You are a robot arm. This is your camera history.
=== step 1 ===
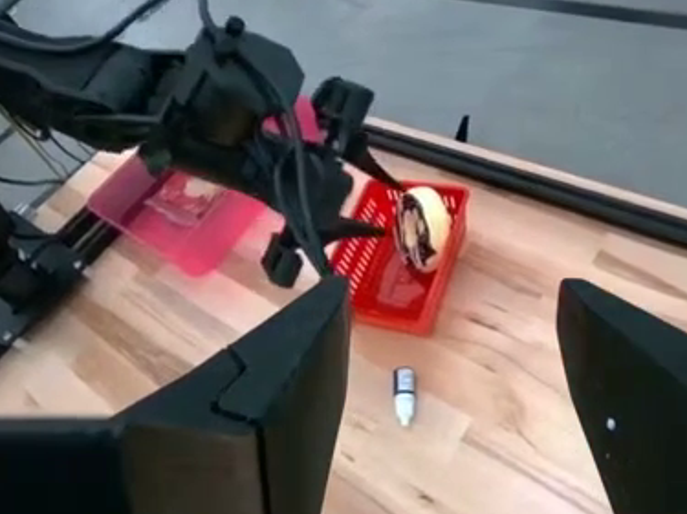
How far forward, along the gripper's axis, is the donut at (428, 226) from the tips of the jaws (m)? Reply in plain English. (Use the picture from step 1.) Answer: That'd be 0.416 metres.
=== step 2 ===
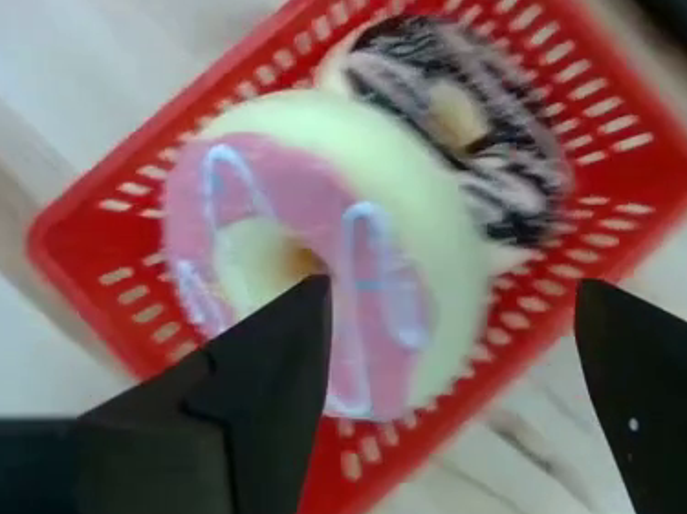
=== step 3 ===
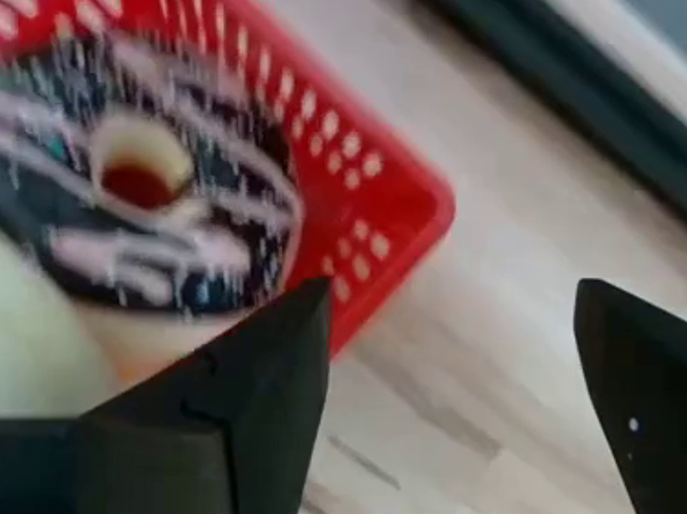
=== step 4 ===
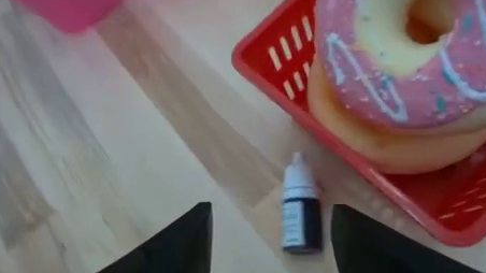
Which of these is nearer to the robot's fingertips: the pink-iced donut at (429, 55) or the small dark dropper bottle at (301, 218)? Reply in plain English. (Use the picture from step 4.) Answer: The small dark dropper bottle — that one's closer.
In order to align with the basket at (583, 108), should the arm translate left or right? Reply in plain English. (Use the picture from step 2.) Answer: Right, I think.
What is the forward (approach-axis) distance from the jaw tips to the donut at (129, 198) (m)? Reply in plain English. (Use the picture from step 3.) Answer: About 0.022 metres, forward only.
